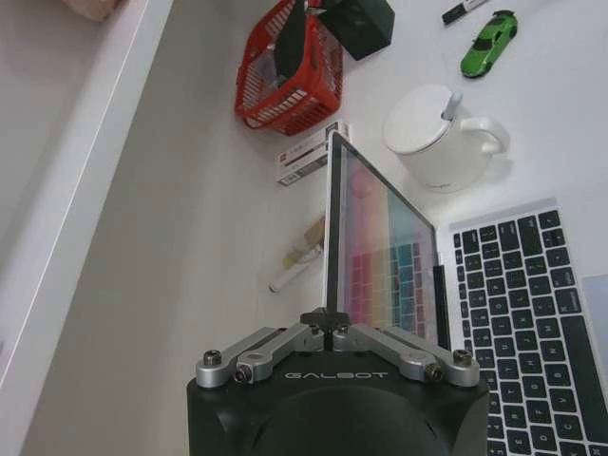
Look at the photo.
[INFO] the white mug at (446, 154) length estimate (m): 0.119
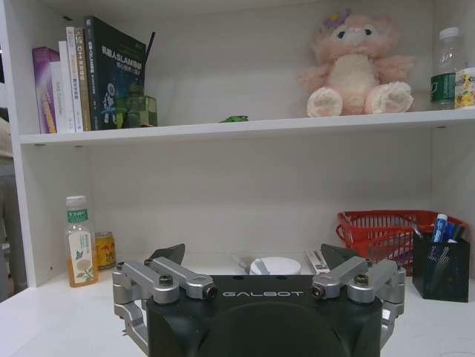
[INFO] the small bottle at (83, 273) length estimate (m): 0.204
